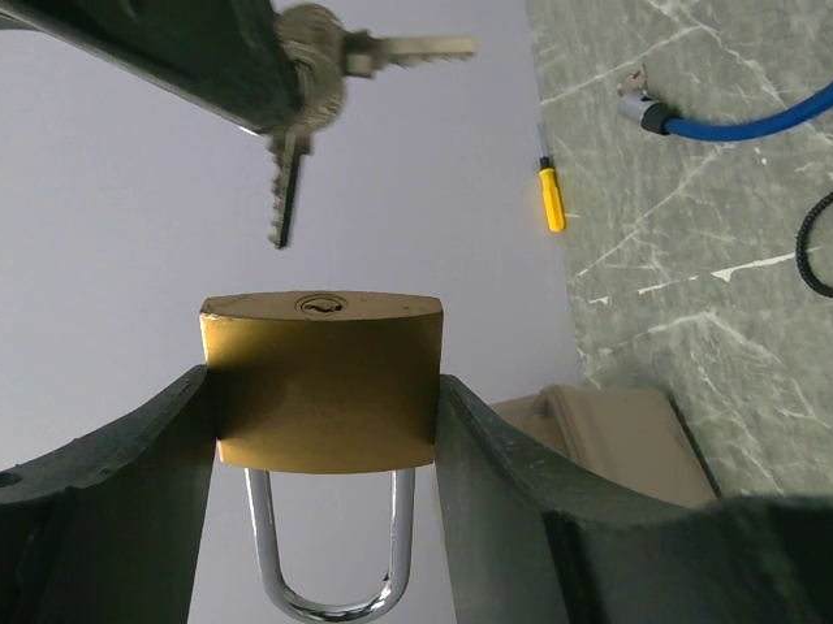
Q: If someone slid the brass padlock at x=323, y=358 over to the key at x=374, y=52, would it travel up or down in the frame?
[1] up
[2] down
A: 1
Q: Is a finger opening of 0.031 meters wide enough for the brass padlock at x=323, y=358?
[1] Yes
[2] No
A: 2
